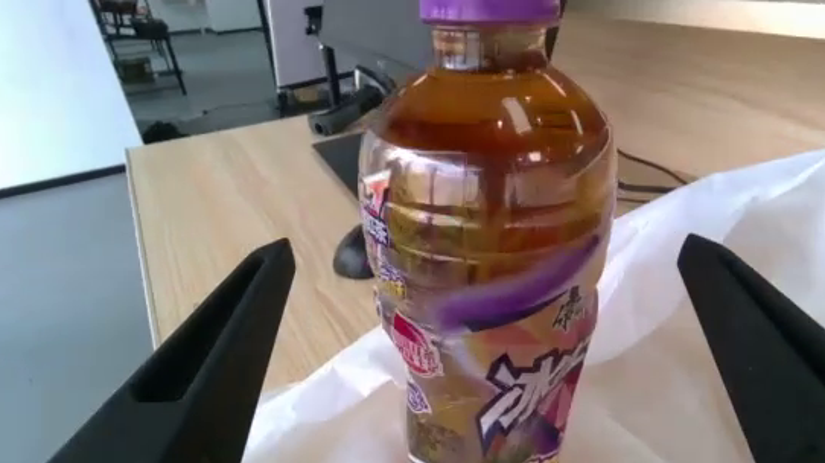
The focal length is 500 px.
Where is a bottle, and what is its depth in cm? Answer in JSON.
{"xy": [484, 276], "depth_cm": 10.1}
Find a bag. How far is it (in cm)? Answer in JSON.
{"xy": [790, 276], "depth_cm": 21.1}
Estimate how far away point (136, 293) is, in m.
1.909
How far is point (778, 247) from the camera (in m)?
0.219
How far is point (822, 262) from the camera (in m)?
0.198
